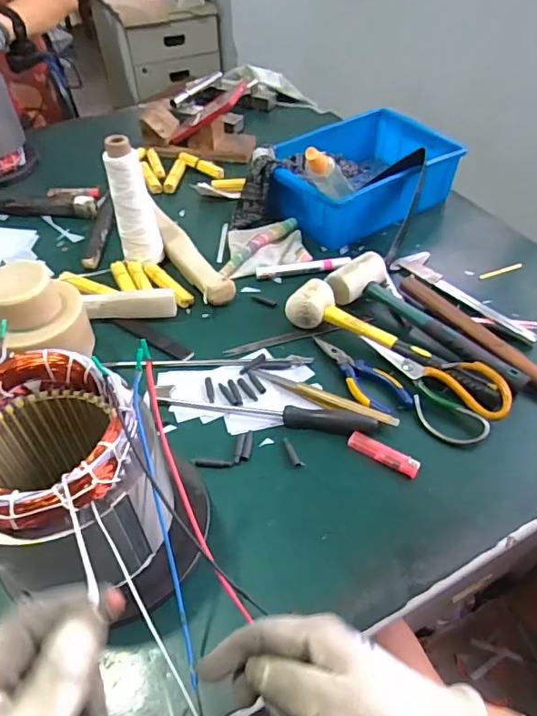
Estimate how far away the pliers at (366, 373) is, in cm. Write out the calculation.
Edge pixels: (319, 348), (412, 397)
Physical size across the line of sight ≈ 12.7 cm
Size in pixels = √((412 - 319)² + (397 - 348)²) = 105 px
Focal length ≈ 510 px
Distance = focal length · physical size / size in pixels = 510 · 12.7 / 105 = 61.7 cm
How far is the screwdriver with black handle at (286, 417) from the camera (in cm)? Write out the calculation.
Edge pixels: (165, 403), (378, 421)
Physical size across the line of sight ≈ 24.0 cm
Size in pixels = √((378 - 165)² + (421 - 403)²) = 214 px
Distance = focal length · physical size / size in pixels = 510 · 24.0 / 214 = 57.2 cm
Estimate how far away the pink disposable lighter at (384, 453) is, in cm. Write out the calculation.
Edge pixels: (349, 437), (418, 472)
Physical size across the line of sight ≈ 8.4 cm
Size in pixels = √((418 - 349)² + (472 - 437)²) = 77 px
Distance = focal length · physical size / size in pixels = 510 · 8.4 / 77 = 55.6 cm
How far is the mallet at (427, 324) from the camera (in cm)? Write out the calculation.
Edge pixels: (327, 279), (530, 379)
Physical size across the line of sight ≈ 29.2 cm
Size in pixels = √((530 - 327)² + (379 - 279)²) = 226 px
Distance = focal length · physical size / size in pixels = 510 · 29.2 / 226 = 65.9 cm
